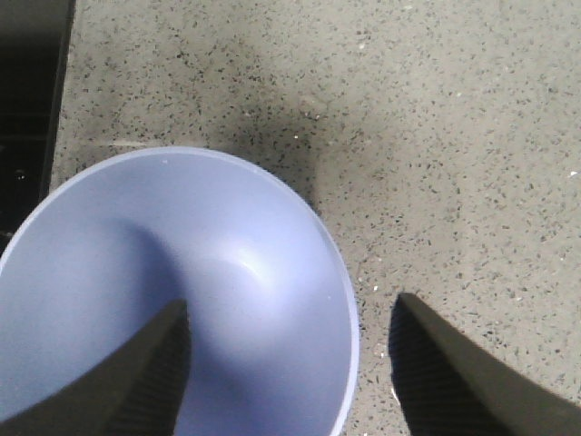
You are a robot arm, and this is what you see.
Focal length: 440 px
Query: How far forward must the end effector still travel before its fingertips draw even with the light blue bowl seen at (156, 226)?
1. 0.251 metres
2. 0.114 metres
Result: 2
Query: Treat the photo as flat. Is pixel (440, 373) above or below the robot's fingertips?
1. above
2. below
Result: 2
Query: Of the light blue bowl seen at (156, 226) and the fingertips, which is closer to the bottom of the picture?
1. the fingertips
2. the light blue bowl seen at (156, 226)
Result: 1
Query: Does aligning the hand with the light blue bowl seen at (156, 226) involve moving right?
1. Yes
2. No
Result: 2
